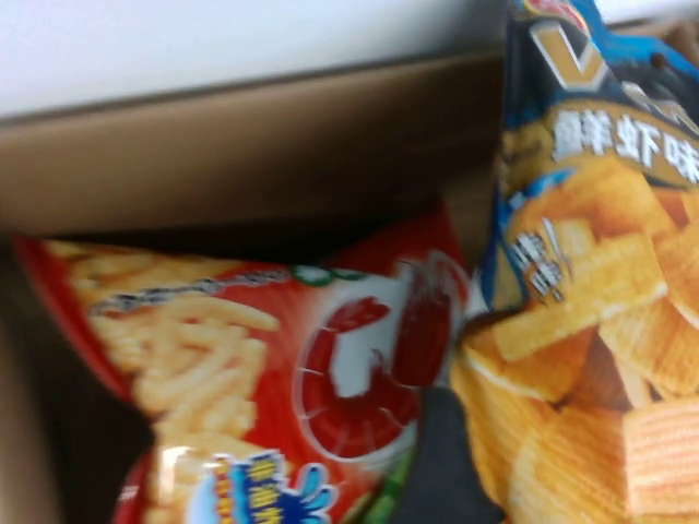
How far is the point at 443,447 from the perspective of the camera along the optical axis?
0.295 feet

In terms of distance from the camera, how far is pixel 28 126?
0.687ft

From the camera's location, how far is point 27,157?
218mm

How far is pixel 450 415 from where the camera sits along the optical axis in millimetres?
98

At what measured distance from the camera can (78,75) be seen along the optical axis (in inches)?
8.04

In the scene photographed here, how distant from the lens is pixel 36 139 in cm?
21.2

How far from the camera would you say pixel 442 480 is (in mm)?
82
